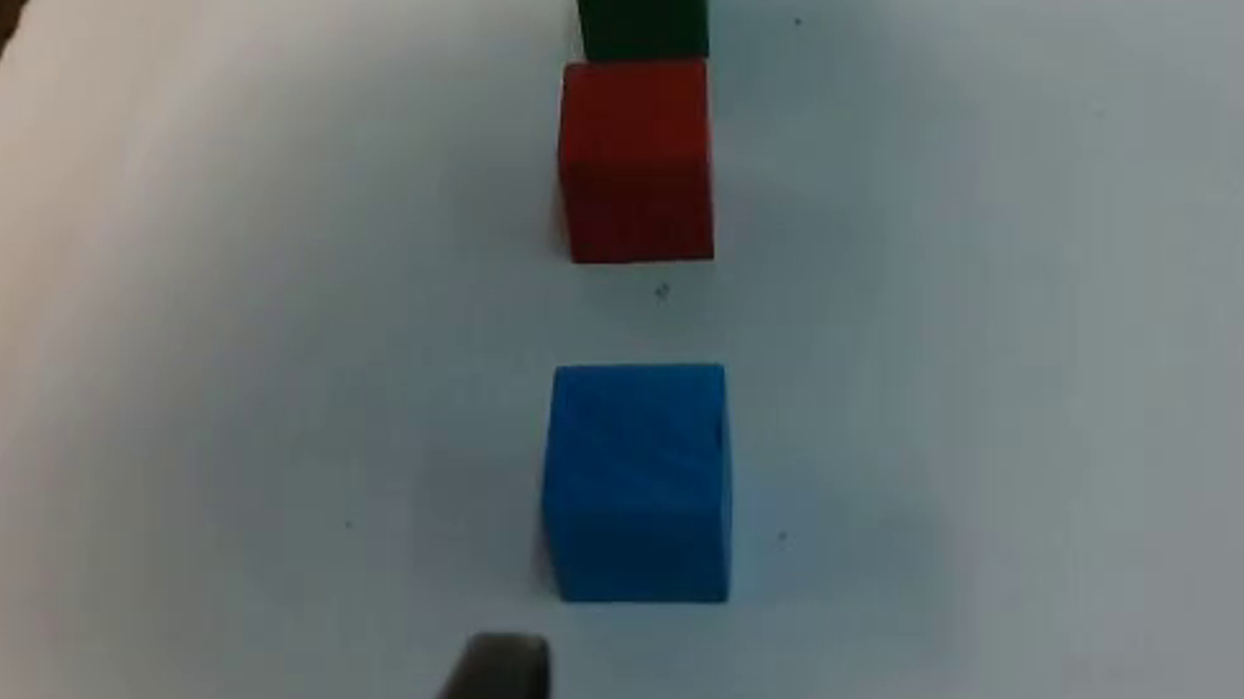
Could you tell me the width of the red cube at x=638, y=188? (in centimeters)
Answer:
roughly 4.9 cm
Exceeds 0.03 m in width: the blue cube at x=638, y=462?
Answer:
Yes
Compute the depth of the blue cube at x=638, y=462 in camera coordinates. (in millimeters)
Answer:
Its depth is about 422 mm.
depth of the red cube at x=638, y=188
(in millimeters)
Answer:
Estimated at 514 mm.
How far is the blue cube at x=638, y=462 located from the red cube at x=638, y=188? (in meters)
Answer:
Best guess: 0.124 m.
